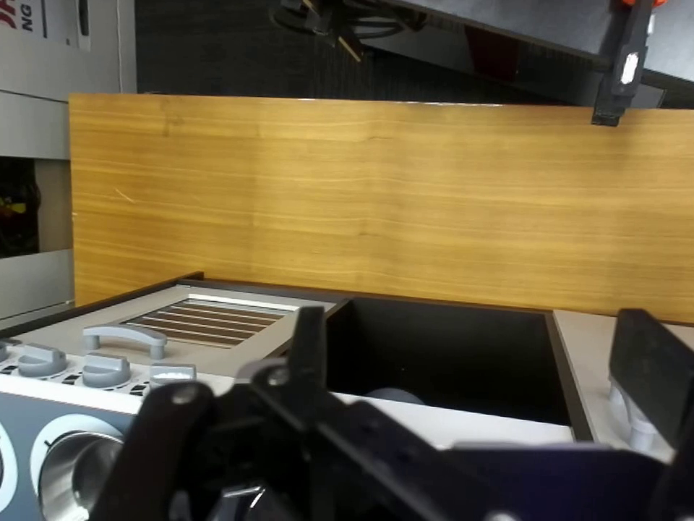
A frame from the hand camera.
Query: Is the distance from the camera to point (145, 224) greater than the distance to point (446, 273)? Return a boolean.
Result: True
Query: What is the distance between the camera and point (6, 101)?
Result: 41.9 in
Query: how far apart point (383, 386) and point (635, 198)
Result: 18.3 in
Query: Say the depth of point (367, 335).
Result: 32.6 in
